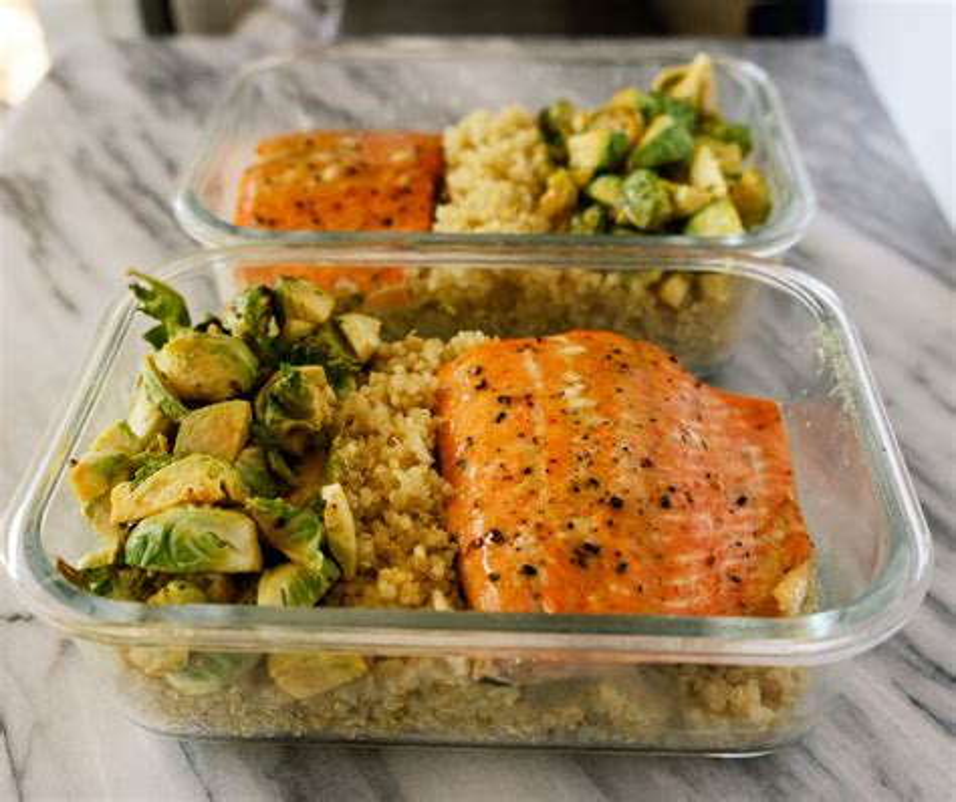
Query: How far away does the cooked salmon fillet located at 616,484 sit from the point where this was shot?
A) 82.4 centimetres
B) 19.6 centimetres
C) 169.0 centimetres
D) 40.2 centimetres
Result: D
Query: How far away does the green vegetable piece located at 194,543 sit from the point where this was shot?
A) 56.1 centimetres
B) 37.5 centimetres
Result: B
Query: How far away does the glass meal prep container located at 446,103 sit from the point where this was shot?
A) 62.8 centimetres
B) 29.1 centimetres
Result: A
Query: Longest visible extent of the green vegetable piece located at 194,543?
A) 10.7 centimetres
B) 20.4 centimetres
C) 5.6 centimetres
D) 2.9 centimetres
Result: D
